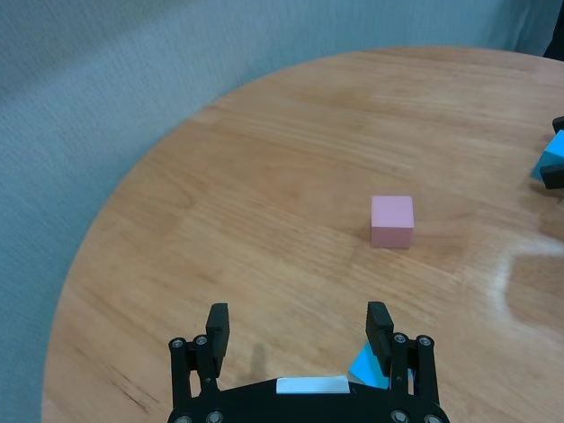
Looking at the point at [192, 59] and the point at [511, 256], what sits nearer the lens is the point at [511, 256].
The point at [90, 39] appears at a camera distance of 33.2 cm.
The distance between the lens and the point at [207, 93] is 45.1 cm.
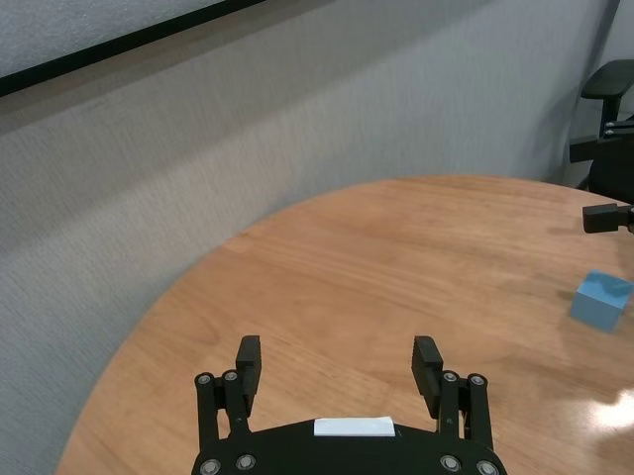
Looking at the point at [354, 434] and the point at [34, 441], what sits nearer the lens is the point at [354, 434].
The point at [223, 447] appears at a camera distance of 9.8 cm.
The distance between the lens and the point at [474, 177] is 48.2 cm.
